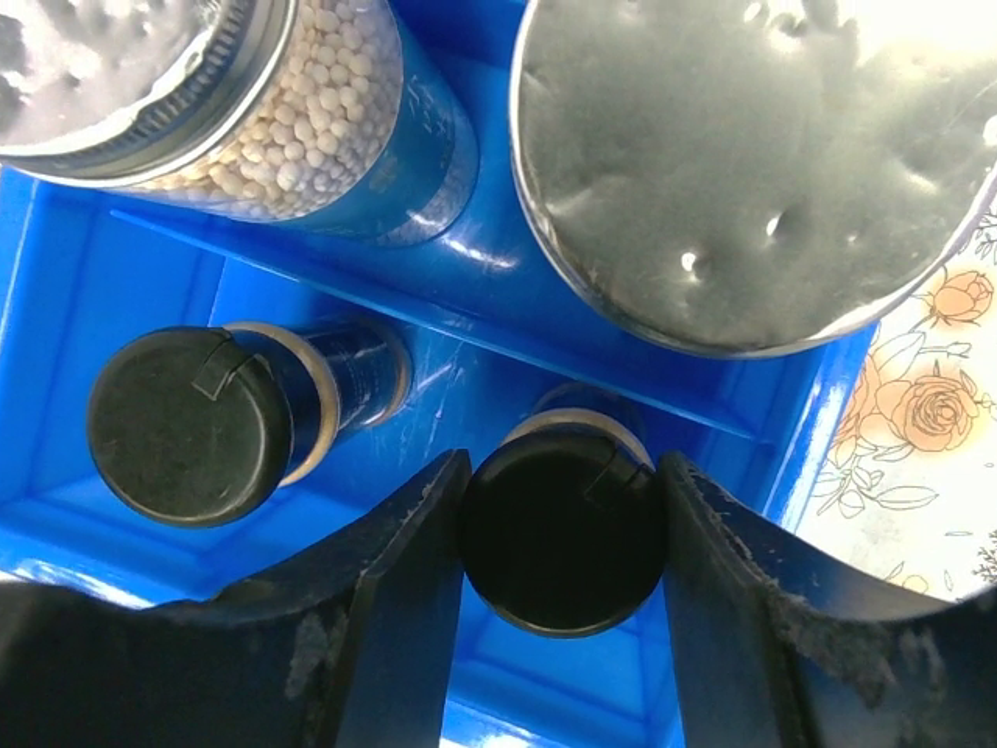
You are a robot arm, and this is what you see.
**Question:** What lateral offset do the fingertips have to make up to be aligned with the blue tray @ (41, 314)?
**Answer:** 12.9cm to the left

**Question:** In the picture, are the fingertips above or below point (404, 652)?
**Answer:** above

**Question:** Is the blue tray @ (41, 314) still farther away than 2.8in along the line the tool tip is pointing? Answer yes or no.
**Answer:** no

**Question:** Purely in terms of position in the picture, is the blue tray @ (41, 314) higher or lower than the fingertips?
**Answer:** higher

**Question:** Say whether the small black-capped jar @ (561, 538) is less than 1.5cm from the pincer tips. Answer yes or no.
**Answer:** no

